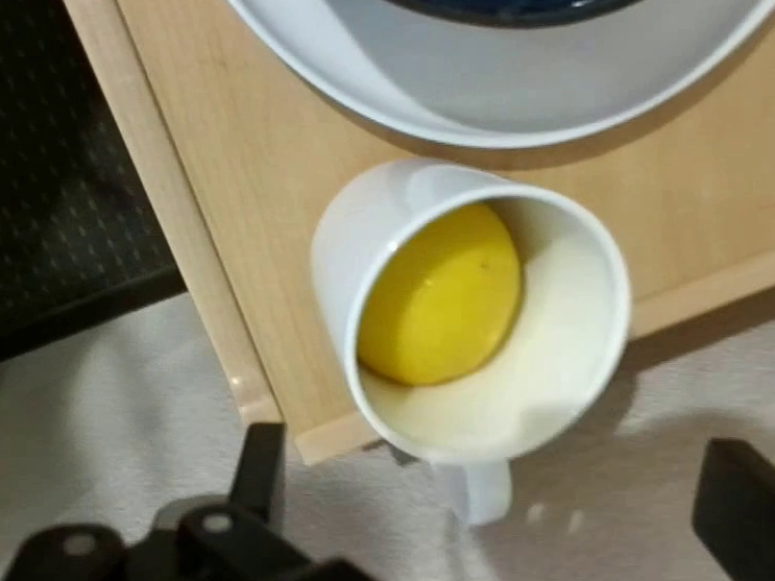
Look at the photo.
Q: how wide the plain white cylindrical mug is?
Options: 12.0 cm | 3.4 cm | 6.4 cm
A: 12.0 cm
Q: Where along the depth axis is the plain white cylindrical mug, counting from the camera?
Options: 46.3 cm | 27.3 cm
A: 27.3 cm
